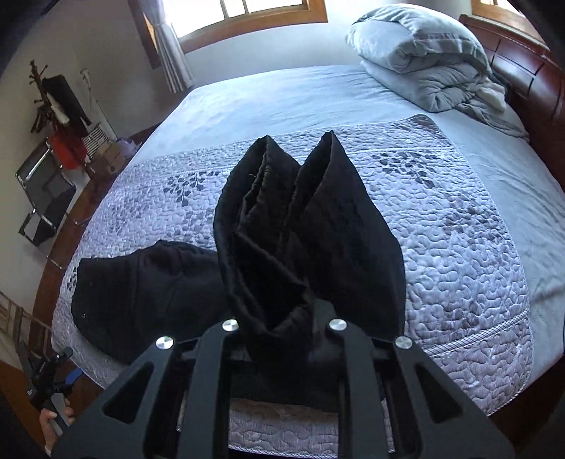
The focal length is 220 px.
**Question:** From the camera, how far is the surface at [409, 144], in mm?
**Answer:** 518

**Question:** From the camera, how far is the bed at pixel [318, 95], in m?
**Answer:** 0.833

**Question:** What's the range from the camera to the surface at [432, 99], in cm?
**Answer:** 58.6

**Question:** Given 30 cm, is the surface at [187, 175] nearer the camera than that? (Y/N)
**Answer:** N

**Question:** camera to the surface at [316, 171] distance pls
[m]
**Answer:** 0.128

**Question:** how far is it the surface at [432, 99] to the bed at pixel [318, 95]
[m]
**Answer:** 0.507

